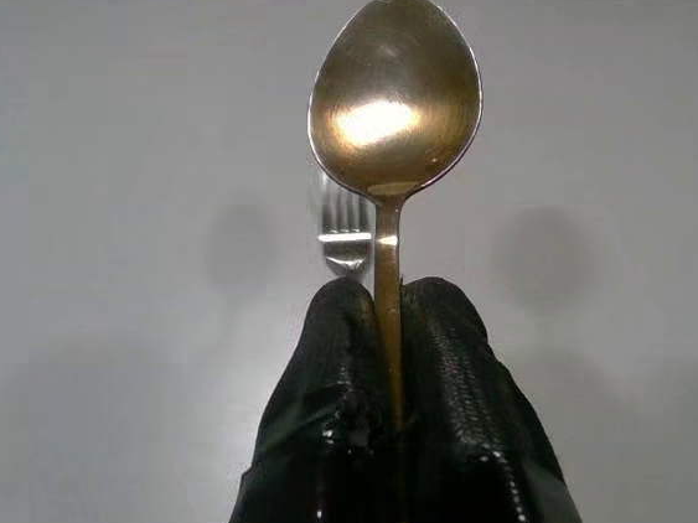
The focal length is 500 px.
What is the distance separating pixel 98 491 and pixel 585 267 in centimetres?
22.0

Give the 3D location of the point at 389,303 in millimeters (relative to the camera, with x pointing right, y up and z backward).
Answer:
(8, -8, -93)

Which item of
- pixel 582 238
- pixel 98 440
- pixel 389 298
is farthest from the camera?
pixel 582 238

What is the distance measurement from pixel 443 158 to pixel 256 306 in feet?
0.440

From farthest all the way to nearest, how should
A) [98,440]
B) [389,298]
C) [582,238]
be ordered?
[582,238] → [98,440] → [389,298]

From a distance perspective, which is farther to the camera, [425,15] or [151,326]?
[151,326]

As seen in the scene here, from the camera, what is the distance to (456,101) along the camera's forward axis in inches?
4.68

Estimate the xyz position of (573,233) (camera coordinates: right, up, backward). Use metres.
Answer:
(0.111, 0.014, -0.248)

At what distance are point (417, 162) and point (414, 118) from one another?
0.011m

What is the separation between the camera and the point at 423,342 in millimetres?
77

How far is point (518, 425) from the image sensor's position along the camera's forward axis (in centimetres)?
6.2

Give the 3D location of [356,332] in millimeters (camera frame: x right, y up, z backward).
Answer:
(1, -11, -75)

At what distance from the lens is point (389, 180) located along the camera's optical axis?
4.71 inches

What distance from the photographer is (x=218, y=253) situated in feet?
0.811

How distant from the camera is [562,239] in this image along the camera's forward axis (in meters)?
0.244

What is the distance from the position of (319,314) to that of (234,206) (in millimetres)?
199

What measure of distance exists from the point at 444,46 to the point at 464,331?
0.077 m

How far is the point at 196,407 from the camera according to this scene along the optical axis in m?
0.195

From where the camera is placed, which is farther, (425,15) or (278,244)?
(278,244)

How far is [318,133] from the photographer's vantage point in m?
0.124

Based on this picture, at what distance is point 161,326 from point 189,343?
0.053 feet

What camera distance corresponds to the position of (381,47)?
0.404 feet

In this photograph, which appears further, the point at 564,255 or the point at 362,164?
the point at 564,255
